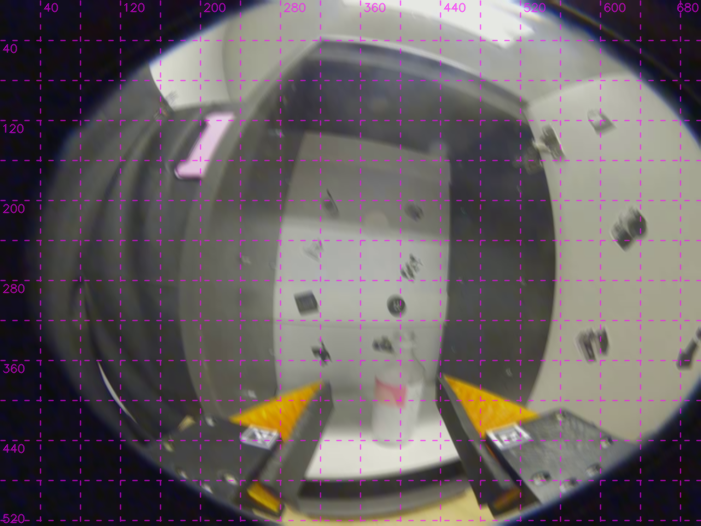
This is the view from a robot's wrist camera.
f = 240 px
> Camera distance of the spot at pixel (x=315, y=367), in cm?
42.0cm
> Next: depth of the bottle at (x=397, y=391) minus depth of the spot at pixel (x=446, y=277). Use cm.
-26.0cm
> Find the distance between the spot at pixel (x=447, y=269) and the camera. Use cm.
49.1cm
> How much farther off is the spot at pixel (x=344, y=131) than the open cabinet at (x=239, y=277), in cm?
22.8cm
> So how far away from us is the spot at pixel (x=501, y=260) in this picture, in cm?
32.7cm
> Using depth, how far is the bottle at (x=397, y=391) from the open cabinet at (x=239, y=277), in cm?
22.2cm
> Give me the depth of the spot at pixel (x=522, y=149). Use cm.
26.5cm
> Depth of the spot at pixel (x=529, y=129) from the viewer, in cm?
23.5cm
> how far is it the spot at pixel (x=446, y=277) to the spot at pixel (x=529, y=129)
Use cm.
39.4cm
